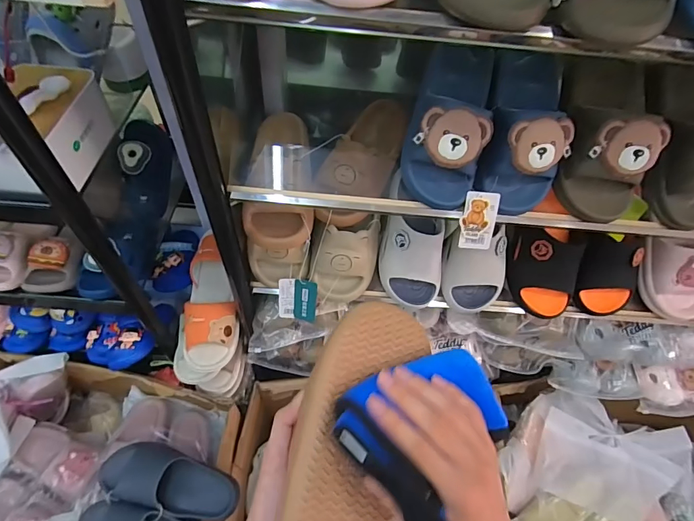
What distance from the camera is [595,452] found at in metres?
0.977

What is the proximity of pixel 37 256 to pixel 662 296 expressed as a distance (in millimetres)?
1180

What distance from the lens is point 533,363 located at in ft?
3.169

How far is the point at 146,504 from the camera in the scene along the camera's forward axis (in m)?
0.756

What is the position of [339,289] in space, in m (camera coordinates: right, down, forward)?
(-0.014, 0.054, 0.780)

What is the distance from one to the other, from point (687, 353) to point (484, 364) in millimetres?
441

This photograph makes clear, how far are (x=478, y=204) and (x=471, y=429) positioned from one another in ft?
1.126

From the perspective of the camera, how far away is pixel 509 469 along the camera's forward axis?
0.959 meters

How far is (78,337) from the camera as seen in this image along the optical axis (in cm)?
93.8

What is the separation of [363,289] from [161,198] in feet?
1.596

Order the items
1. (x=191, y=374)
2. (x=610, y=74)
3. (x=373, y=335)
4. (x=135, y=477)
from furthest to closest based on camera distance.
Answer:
(x=191, y=374) > (x=135, y=477) > (x=610, y=74) > (x=373, y=335)

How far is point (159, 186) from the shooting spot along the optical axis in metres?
0.888

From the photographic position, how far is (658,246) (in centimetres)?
79.0

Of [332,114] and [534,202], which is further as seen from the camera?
[332,114]

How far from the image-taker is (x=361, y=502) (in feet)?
1.101

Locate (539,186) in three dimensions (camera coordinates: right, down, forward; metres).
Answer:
(0.274, -0.105, 0.586)

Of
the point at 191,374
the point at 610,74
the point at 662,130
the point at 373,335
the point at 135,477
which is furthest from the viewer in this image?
the point at 191,374

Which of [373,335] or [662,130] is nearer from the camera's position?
[373,335]

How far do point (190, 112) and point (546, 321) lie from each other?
75.6 centimetres

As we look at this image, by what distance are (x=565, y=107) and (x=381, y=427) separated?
1.732 ft

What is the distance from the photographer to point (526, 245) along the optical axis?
2.583 ft

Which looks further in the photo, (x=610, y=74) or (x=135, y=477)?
(x=135, y=477)

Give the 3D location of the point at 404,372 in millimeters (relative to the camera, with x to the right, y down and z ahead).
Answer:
(49, 93, 345)
